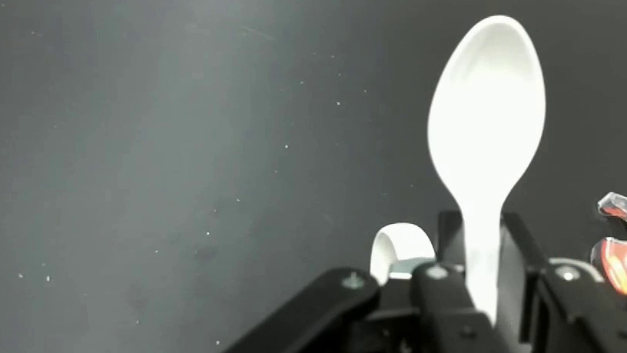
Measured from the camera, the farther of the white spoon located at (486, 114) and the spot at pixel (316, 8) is the spot at pixel (316, 8).
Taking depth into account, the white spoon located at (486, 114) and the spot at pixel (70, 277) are 0.241 meters apart.
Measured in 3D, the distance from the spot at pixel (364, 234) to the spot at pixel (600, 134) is 0.235 meters.
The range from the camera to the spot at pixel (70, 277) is 0.317 meters.
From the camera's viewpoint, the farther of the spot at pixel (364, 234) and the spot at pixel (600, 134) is the spot at pixel (600, 134).
